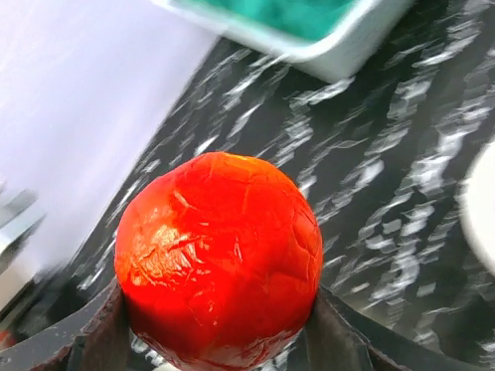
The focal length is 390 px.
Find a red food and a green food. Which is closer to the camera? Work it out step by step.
Red food: at (219, 260), depth ≈ 10.7 cm
Green food: at (305, 17), depth ≈ 37.3 cm
Depths: 10.7 < 37.3
Closer: red food
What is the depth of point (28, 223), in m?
0.207
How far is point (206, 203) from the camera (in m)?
0.113
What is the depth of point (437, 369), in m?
0.068
